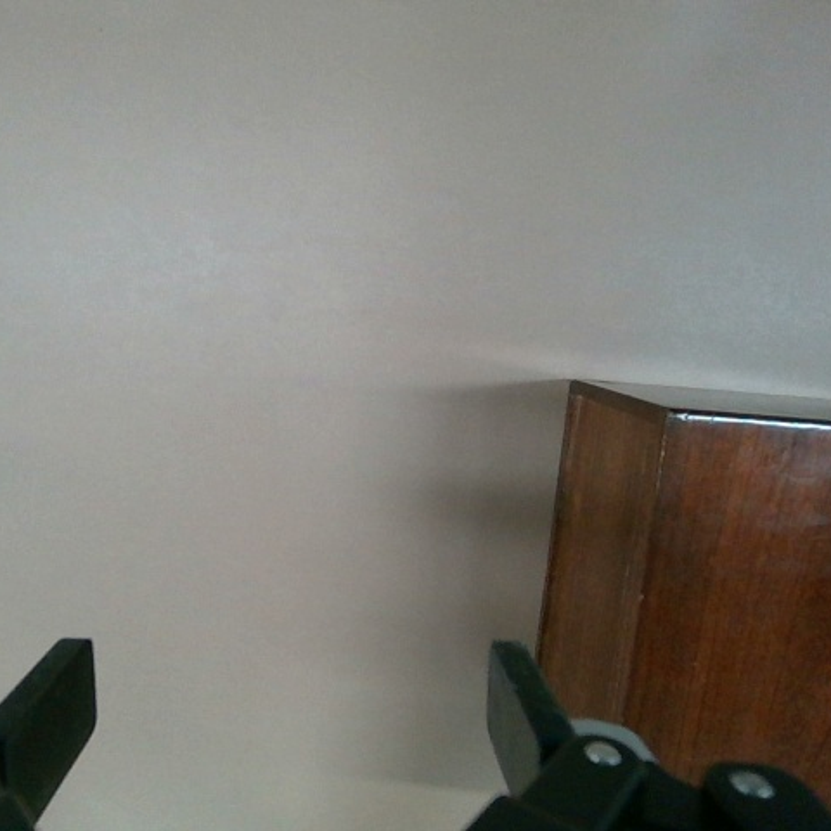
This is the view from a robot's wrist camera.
Prompt: Q: lateral offset of the box located at (743, 589) from the end effector's fingertips. Reply in plain English.
Response: 252 mm right, approximately.

Prompt: Along the line the hand is pointing, how far ahead of the fingertips does the box located at (743, 589) lie? Reply in plain English.
Response: Around 224 mm forward.

